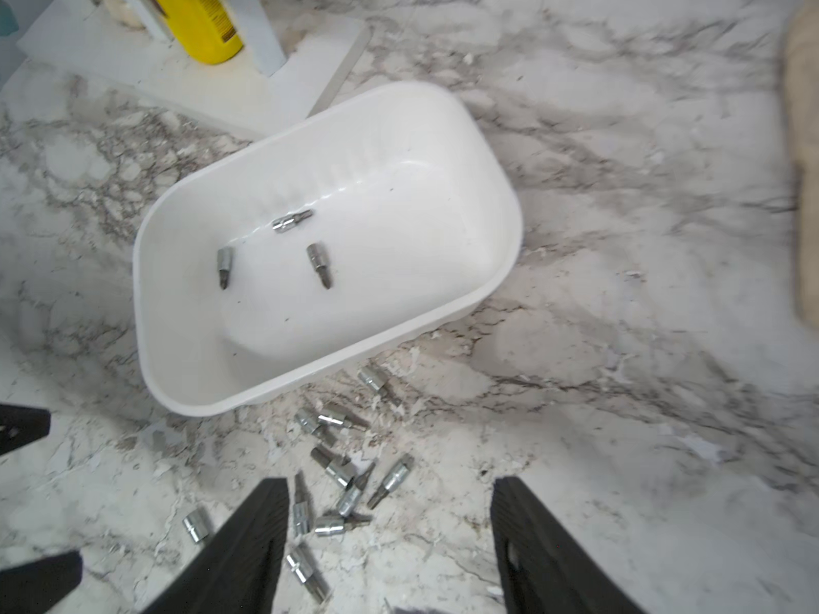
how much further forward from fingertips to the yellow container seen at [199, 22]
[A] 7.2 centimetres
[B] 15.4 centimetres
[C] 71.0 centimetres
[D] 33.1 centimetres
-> [D]
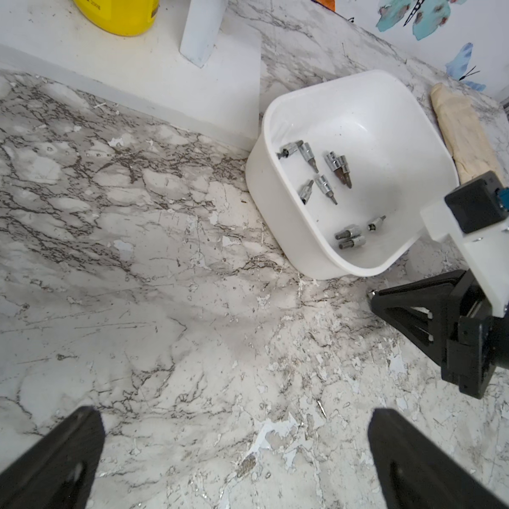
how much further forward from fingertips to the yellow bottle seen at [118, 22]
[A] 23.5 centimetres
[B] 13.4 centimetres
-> [A]
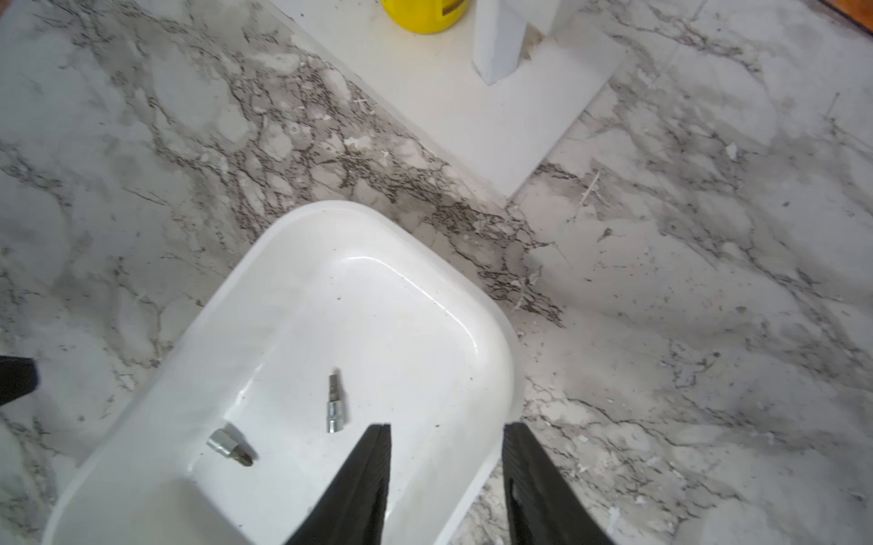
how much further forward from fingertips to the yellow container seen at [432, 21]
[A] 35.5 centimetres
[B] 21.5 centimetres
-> [B]
